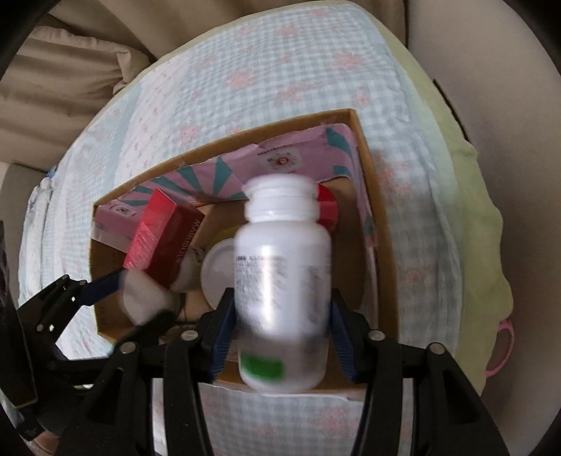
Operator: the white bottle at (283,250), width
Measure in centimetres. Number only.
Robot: 4.7
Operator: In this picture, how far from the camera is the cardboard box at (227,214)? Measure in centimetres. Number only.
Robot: 23.2
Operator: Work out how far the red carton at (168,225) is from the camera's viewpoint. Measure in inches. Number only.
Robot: 6.2
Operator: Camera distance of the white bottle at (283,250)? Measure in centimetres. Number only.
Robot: 9.2
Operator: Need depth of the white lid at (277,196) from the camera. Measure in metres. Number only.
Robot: 0.095
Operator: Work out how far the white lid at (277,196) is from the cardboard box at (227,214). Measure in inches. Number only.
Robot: 5.8
